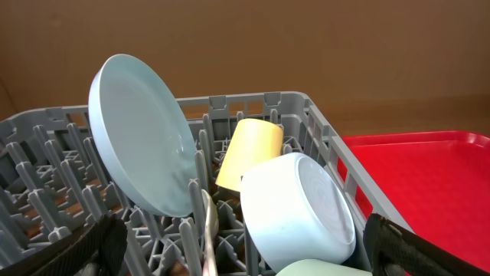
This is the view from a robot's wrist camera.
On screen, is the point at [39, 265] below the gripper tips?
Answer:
Yes
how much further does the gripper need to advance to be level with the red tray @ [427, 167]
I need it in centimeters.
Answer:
Approx. 25.6 cm
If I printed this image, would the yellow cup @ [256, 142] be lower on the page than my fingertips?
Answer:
No
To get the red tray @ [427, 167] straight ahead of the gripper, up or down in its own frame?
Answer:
Down
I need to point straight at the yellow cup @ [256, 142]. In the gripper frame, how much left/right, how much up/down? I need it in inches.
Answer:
Right by 0.5 in, down by 2.2 in
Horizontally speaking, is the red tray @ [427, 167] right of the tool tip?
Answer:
Yes
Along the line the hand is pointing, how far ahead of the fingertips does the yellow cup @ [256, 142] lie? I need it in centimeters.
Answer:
Approx. 17.8 cm
